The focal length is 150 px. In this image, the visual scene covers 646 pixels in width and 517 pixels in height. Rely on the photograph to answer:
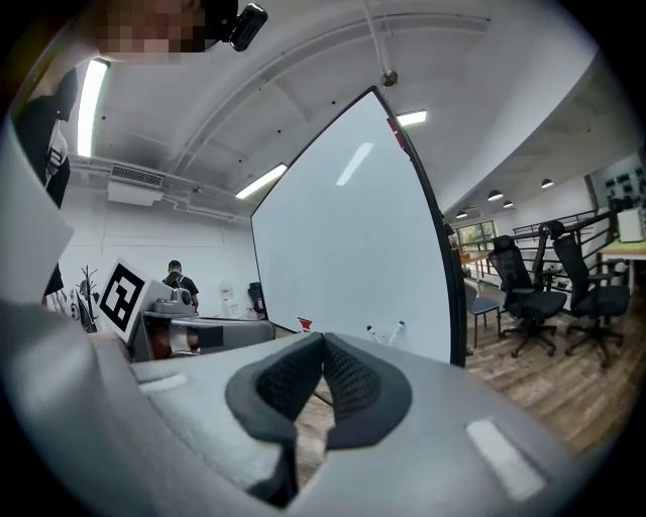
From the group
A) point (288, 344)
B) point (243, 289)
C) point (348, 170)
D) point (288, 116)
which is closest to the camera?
point (288, 344)

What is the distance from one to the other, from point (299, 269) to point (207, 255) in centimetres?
354.0

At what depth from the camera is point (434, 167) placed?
3.086m

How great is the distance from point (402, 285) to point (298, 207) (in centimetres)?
55.2

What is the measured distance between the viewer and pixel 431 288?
0.328m

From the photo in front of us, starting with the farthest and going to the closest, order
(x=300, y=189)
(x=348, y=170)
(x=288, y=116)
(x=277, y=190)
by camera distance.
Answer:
(x=288, y=116)
(x=277, y=190)
(x=300, y=189)
(x=348, y=170)

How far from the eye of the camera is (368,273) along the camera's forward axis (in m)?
0.459

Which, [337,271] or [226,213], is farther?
[226,213]

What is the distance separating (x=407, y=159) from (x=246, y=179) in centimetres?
399.4

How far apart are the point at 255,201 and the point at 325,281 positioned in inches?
174.25

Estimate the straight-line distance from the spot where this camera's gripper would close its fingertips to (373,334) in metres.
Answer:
0.440

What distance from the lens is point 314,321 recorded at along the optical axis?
68.9 cm

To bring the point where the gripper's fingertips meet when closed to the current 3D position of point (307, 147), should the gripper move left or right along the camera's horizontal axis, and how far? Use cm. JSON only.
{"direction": "left", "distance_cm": 7.0}

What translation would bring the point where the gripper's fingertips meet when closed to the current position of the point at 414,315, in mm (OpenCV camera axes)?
(251, 105, 256)

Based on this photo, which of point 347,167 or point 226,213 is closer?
point 347,167

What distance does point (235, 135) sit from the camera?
206.5 centimetres

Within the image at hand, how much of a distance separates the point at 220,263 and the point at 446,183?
245.18 inches

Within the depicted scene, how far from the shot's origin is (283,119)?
2.058m

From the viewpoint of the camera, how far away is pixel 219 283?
3.186m

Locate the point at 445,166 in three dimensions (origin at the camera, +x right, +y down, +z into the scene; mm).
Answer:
(3060, -2299, 2892)

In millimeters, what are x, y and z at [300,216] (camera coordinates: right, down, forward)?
(-111, -188, 687)

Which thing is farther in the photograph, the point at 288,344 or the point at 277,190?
the point at 277,190

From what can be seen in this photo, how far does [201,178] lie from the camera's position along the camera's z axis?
268.2 centimetres

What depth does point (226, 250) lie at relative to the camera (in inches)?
139.21

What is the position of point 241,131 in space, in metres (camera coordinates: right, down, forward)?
(-1.448, -2.207, 2.032)

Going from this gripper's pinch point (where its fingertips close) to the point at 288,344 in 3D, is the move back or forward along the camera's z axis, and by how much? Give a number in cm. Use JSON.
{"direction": "back", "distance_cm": 2.1}

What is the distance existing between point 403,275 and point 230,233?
4.376 m
